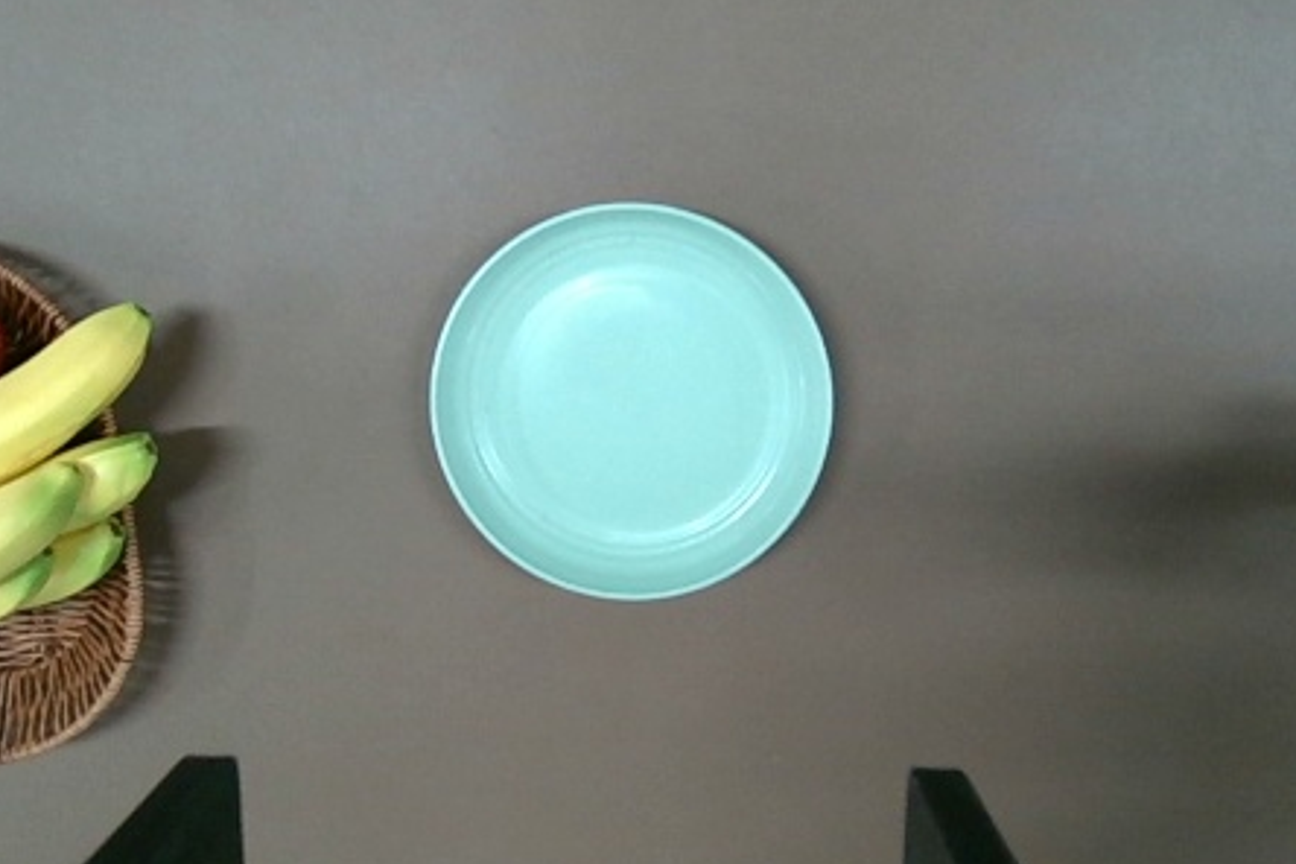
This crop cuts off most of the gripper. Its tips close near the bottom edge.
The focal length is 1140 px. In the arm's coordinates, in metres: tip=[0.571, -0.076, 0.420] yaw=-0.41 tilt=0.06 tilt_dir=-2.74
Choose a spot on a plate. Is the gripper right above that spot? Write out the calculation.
Plate: pixel (631, 369)
Spot straight below the gripper: (659, 418)
Offset right in the picture ≈ -0.013 m
Offset up in the picture ≈ 0.026 m
Picture right, in the arm's axes = (cos(yaw), sin(yaw)) = (cos(-0.41), sin(-0.41)) = (0.917, -0.399)
Picture up, in the arm's axes = (-sin(yaw), cos(yaw)) = (0.399, 0.917)
Move = offset right * picture right + offset up * picture up = -0.013 * (0.917, -0.399) + 0.026 * (0.399, 0.917) = (-0.002, 0.029) m
Goal = tip + move = (0.571, -0.076) + (-0.002, 0.029) = (0.569, -0.047) m
Distance to move = sqrt((-0.002)^2 + 0.029^2) = 0.029 m
Lined up (within 0.02 m)? 0.029 >= 0.02, so no
